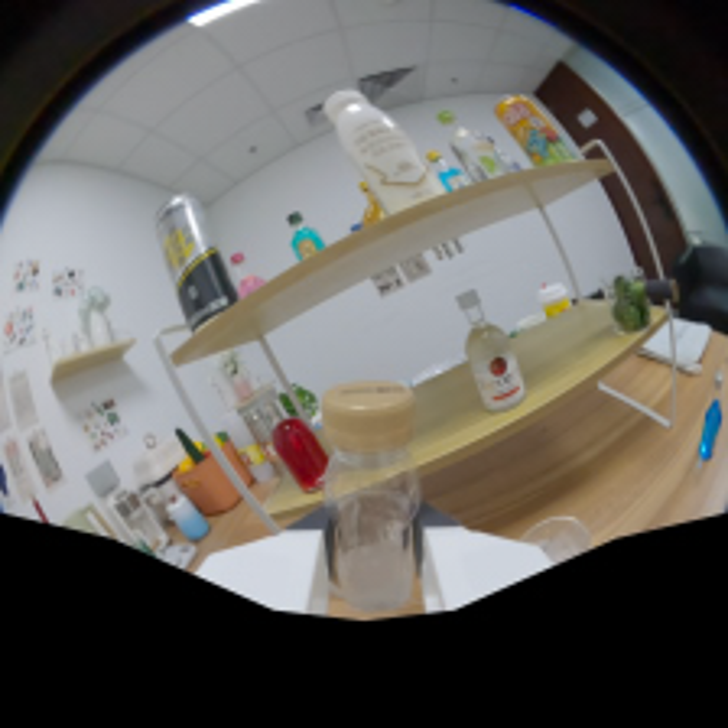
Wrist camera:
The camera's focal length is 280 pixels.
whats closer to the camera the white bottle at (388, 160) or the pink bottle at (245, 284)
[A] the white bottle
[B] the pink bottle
A
